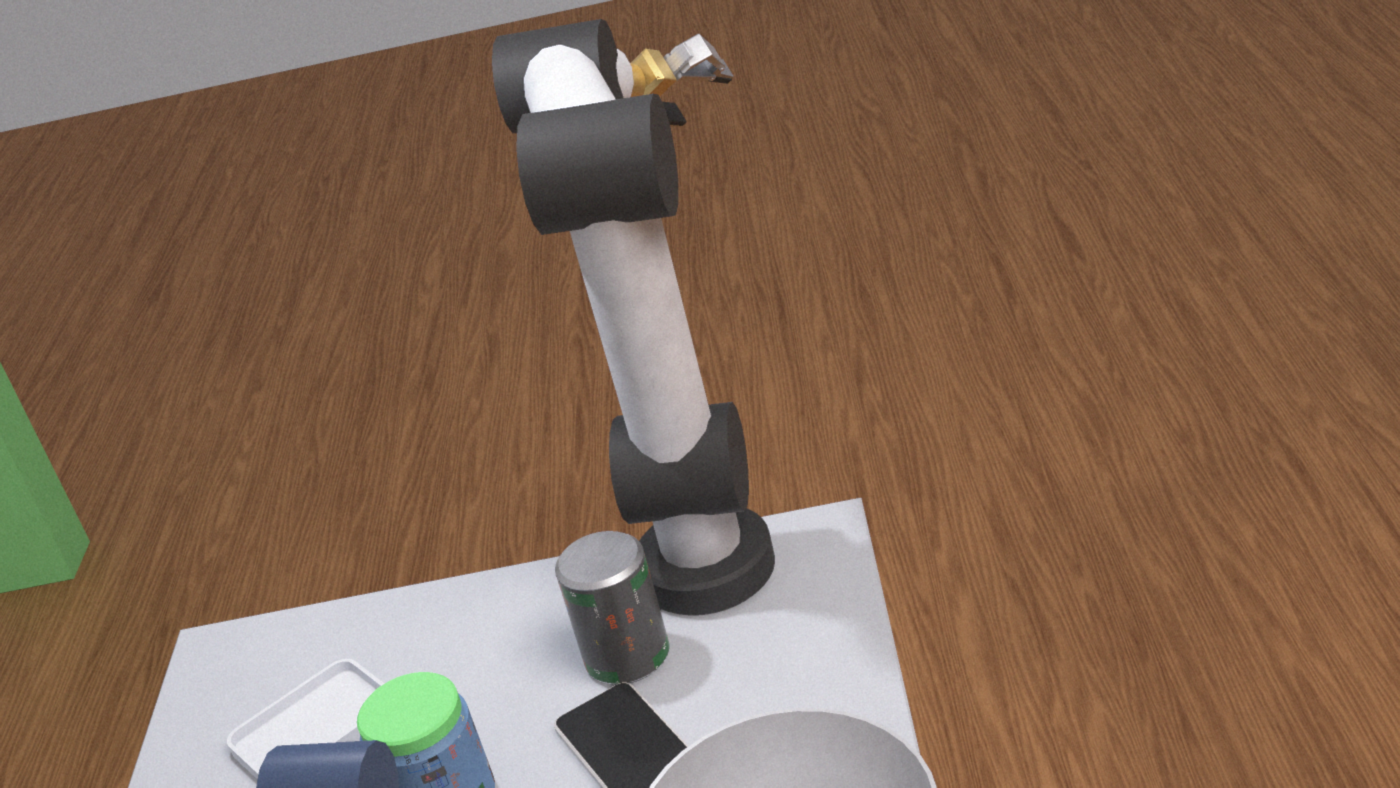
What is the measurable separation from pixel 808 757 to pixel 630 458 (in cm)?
32.3

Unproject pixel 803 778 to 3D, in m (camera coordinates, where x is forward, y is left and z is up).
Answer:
(1.183, -0.073, -0.273)

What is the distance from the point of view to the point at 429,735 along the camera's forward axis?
1229 mm

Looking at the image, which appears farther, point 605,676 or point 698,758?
point 605,676

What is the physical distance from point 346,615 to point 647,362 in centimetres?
42.8

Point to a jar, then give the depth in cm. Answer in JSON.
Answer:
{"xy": [426, 732], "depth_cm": 122.8}

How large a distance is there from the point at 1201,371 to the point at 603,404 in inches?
45.44

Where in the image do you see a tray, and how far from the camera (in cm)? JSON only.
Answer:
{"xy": [307, 714], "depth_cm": 143.0}

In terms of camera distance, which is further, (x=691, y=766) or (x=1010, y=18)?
(x=1010, y=18)

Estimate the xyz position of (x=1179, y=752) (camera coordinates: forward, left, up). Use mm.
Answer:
(2288, -658, -492)

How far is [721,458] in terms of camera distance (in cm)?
137.0

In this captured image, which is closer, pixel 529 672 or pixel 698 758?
pixel 698 758

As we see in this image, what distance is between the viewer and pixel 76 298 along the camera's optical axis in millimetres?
4320

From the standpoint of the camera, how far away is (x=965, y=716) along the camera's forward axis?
2.427m

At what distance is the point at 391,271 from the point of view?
160.42 inches

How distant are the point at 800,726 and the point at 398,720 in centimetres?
30.8

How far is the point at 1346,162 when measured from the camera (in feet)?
11.724

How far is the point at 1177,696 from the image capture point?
2.376 metres

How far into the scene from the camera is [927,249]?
3.624 metres
